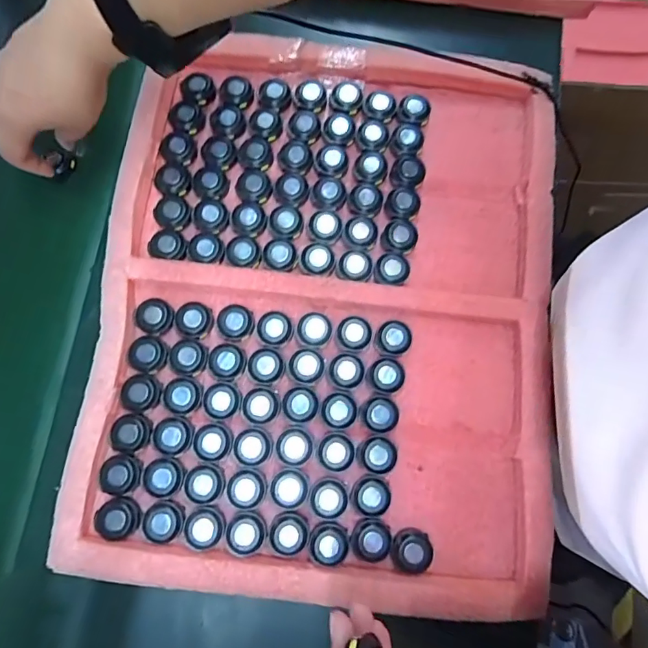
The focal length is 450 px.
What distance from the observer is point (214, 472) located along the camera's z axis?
34.1cm

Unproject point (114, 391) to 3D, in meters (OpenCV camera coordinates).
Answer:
(-0.160, 0.051, 0.348)

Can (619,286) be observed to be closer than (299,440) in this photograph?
Yes

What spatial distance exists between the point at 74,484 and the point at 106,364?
0.289ft

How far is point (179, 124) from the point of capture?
0.40 meters

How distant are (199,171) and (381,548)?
0.34 meters

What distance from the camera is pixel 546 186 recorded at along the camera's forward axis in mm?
397

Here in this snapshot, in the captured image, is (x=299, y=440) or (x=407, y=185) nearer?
(x=299, y=440)

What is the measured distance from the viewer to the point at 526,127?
416 mm

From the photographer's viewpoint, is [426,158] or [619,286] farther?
[426,158]

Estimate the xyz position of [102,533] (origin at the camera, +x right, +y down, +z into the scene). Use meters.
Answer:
(-0.161, 0.153, 0.331)

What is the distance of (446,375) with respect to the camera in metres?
0.37

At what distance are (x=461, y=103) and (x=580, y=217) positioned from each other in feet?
1.85

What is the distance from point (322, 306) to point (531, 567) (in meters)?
0.25

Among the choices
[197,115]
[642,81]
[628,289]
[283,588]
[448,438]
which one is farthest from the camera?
[642,81]

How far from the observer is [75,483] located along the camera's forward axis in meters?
0.33

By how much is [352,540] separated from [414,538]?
0.05m

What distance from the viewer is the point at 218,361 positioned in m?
0.35

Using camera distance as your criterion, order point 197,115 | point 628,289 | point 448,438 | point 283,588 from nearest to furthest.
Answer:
point 628,289 < point 283,588 < point 448,438 < point 197,115

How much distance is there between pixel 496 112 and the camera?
423mm

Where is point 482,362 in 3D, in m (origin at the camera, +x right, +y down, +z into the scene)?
(0.130, 0.032, 0.373)

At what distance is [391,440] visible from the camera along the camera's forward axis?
1.167ft

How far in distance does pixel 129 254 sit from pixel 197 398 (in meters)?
0.13
